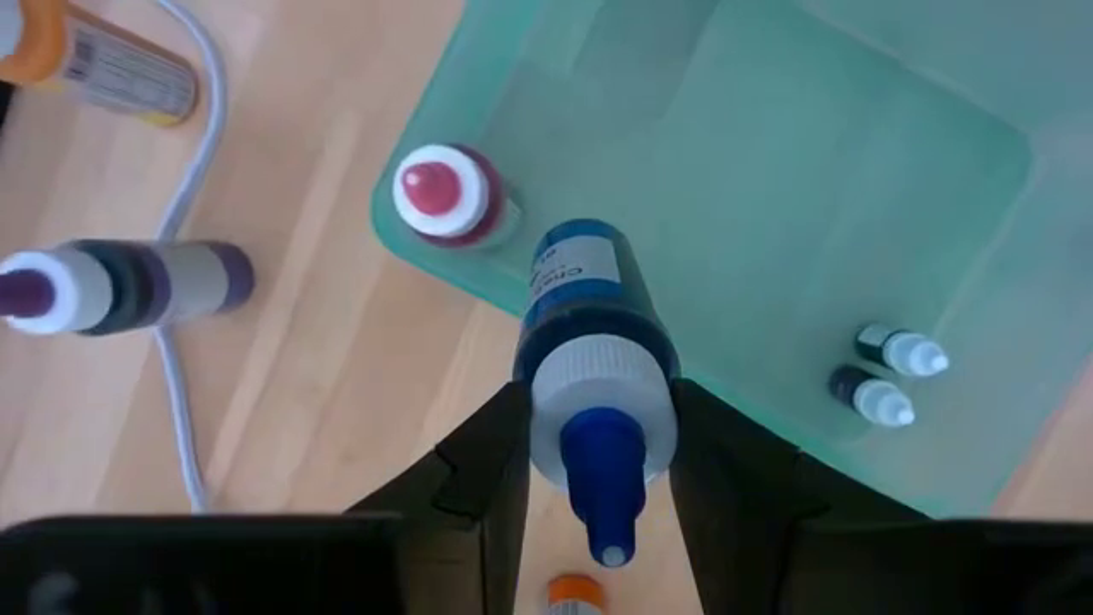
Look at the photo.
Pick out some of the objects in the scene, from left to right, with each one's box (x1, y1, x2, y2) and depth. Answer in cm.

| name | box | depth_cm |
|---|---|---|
| orange bottle | [0, 0, 198, 126] | 18.6 |
| green plastic bin | [372, 0, 1093, 516] | 25.6 |
| small black bottle | [828, 366, 915, 427] | 22.7 |

